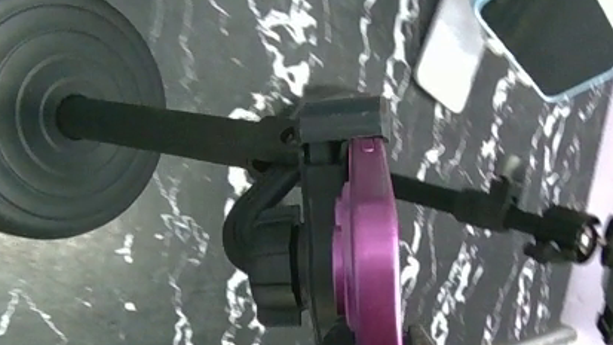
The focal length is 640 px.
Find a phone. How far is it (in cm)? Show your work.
Pixel: (543, 15)
Edges: (503, 53), (598, 0)
Apparent size = sqrt((598 - 503)^2 + (53 - 0)^2) = 109 px
Physical size: about 7.2 cm
Depth = focal length * physical size / apparent size = 640 * 7.2 / 109 = 42.3 cm
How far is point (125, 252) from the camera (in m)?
0.356
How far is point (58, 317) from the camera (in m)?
0.336
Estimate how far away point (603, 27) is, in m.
0.462
